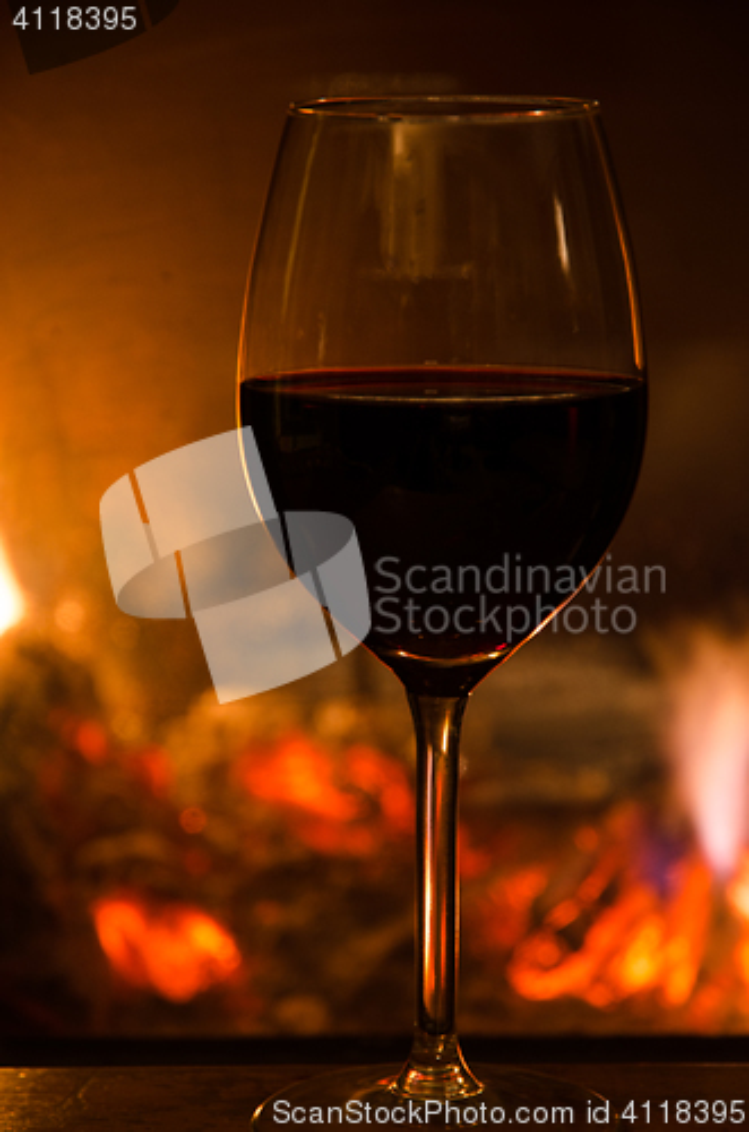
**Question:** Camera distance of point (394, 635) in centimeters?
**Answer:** 42.2 cm

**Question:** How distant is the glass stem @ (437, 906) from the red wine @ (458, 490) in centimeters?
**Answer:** 9.4 cm

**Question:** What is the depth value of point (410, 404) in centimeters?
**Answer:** 40.8 cm

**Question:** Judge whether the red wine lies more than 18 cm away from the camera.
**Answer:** Yes

